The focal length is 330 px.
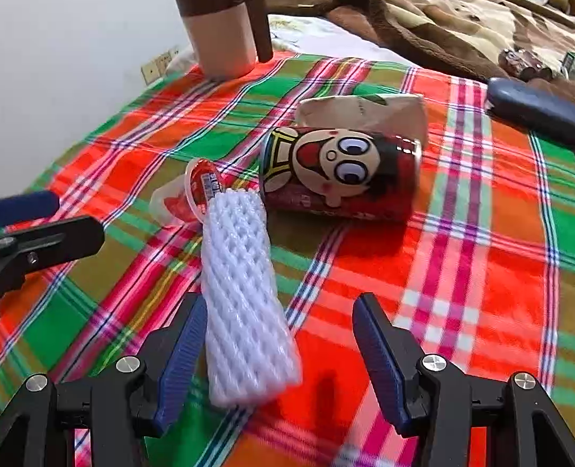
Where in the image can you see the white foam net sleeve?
(245, 293)

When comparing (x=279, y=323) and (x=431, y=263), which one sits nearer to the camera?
(x=279, y=323)

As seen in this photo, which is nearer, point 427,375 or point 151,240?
point 427,375

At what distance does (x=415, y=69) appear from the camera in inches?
12.64

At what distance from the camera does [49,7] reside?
0.673m

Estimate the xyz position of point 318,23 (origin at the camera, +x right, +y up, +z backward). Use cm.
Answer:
(7.5, 47.9, -63.3)

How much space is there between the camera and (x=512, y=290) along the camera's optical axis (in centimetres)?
14.4

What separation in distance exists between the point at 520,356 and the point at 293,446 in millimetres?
114

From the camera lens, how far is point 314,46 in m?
0.539

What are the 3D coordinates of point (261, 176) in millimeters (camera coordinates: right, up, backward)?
(-14, 31, -176)

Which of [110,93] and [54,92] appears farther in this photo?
[110,93]

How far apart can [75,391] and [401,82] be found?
35.5cm

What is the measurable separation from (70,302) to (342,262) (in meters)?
0.173

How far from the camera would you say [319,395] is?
0.427ft

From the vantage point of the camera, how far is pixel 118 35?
977mm

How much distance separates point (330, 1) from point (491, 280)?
768 millimetres

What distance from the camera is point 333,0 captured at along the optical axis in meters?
0.642

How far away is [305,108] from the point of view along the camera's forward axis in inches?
8.13

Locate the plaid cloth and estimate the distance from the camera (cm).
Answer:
[523, 250], 15.7 cm
